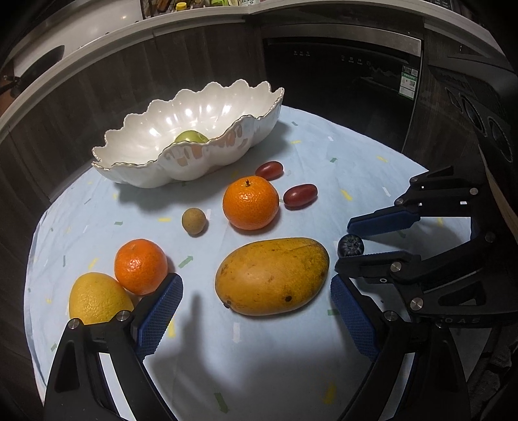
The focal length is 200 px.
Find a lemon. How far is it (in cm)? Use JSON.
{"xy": [97, 297], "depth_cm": 8.9}
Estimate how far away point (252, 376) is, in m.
0.093
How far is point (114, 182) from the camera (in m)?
0.250
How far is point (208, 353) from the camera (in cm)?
10.4
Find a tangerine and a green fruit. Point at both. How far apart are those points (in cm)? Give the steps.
Tangerine: at (251, 200), depth ≈ 14.9 cm
Green fruit: at (189, 135), depth ≈ 19.4 cm
Difference across the image ≈ 10.4 cm
Depth difference = 19.4 − 14.9 = 4.5 cm
Distance = √(difference across the image² + depth difference²) = √(10.4² + 4.5²) = 11.3 cm
